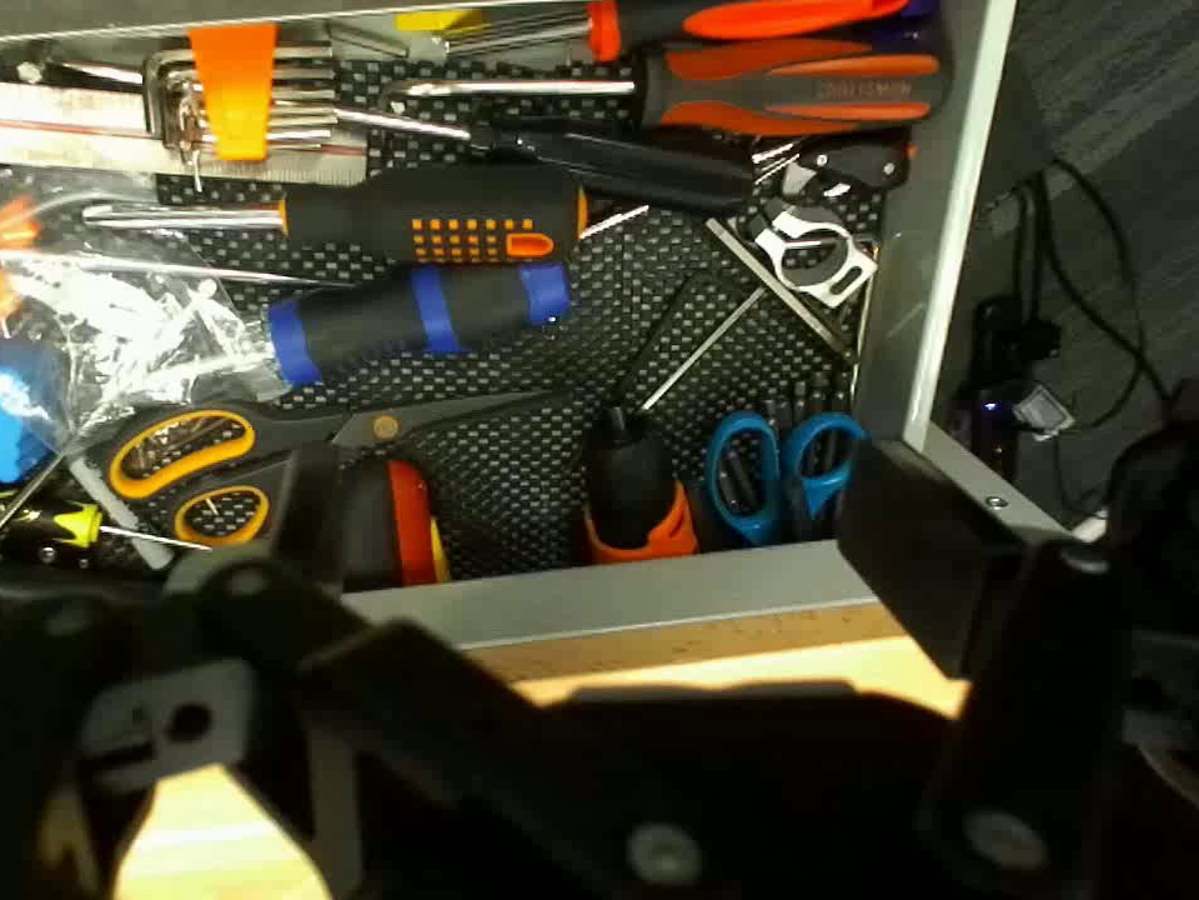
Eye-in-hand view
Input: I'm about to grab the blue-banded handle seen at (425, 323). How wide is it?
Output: 3.3 cm
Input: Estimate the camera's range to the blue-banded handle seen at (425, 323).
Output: 33.9 cm
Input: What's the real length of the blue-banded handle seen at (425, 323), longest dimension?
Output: 11.2 cm
